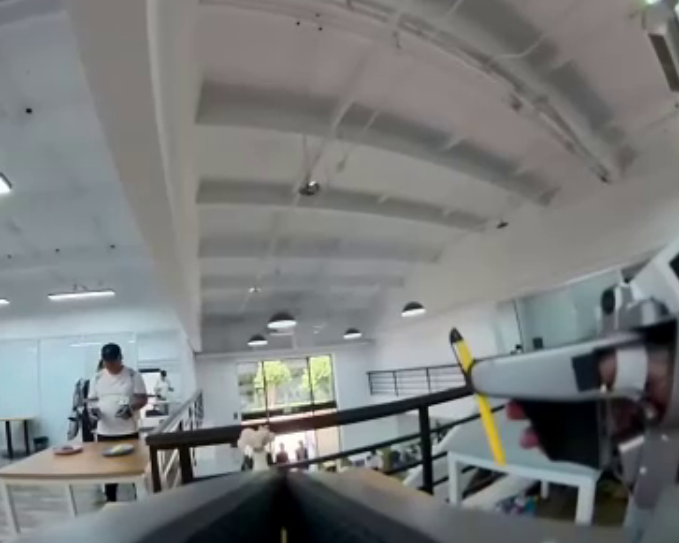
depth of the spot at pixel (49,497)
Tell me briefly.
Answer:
Its depth is about 1.46 m.
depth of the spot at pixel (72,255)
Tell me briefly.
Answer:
Its depth is about 3.71 m.
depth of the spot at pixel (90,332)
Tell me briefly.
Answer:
Its depth is about 4.14 m.
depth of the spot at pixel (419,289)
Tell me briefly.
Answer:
Its depth is about 7.48 m.
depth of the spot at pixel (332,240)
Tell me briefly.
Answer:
Its depth is about 5.77 m.
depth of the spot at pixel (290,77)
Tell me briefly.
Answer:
Its depth is about 2.33 m.
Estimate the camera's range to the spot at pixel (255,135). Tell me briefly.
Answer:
Estimated at 2.96 m.
